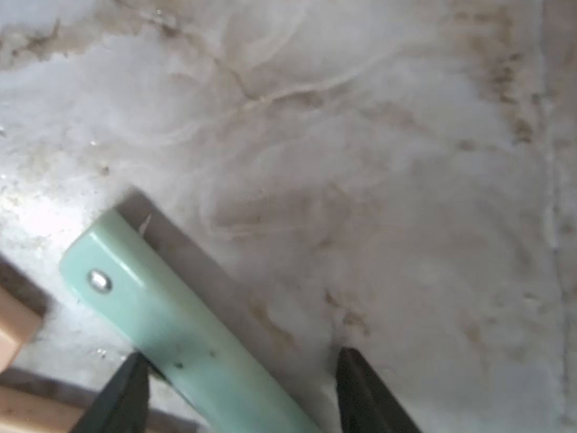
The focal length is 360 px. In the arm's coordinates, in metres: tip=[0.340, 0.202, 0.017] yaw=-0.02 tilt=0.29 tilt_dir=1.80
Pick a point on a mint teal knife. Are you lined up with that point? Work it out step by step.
Mint teal knife: pixel (163, 319)
Spot straight below the gripper: (246, 370)
Offset right in the picture ≈ -0.019 m
Offset up in the picture ≈ 0.019 m
Picture right, in the arm's axes = (cos(yaw), sin(yaw)) = (cos(-0.02), sin(-0.02)) = (1.000, -0.020)
Picture up, in the arm's axes = (-sin(yaw), cos(yaw)) = (0.020, 1.000)
Move = offset right * picture right + offset up * picture up = -0.019 * (1.000, -0.020) + 0.019 * (0.020, 1.000) = (-0.019, 0.019) m
New position = tip + move = (0.340, 0.202) + (-0.019, 0.019) = (0.321, 0.221) m
Distance to move = sqrt((-0.019)^2 + 0.019^2) = 0.027 m
Lined up (within 0.02 m)? 0.027 >= 0.02, so no
